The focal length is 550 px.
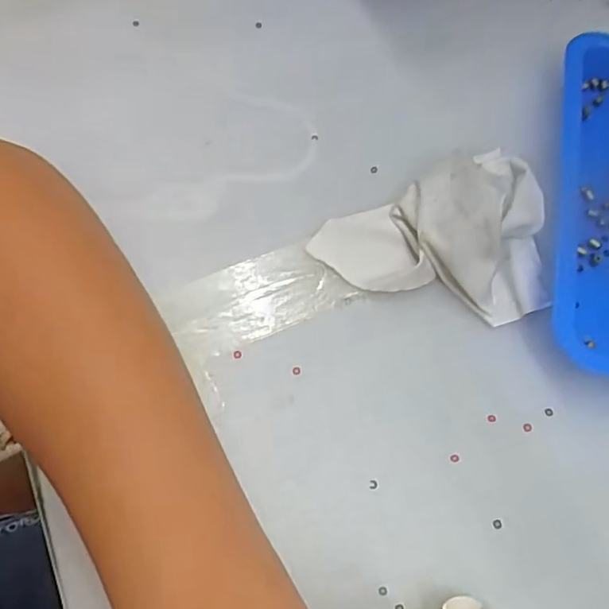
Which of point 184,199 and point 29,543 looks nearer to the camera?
point 184,199

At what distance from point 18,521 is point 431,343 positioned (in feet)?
1.15

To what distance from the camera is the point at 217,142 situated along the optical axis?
1.064 ft

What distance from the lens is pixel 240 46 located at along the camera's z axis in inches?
13.72

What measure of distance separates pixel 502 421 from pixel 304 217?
14.9cm

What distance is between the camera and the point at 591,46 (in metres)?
0.33

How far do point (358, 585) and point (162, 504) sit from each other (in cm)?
10.2

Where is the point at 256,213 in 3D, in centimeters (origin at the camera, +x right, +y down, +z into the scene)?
(-2.7, -5.1, 31.0)

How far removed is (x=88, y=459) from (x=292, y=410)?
0.333 ft

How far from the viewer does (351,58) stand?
1.162 feet

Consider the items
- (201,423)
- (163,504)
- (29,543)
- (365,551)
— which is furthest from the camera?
(29,543)

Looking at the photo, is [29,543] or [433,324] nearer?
[433,324]

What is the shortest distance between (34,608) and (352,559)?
0.832ft

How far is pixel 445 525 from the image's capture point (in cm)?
25.2

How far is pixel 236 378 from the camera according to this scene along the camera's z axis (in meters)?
0.27

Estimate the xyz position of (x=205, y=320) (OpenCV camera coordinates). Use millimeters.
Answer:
(-51, 8, 283)

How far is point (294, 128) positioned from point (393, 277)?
4.49 inches

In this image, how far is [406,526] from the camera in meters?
0.25

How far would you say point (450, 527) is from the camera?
0.826 ft

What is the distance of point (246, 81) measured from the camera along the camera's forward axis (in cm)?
33.9

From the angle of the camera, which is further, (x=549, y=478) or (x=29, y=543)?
(x=29, y=543)

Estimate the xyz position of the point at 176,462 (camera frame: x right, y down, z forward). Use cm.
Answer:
(-4.6, 5.7, 20.1)

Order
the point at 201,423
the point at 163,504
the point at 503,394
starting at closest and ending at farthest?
the point at 163,504
the point at 201,423
the point at 503,394
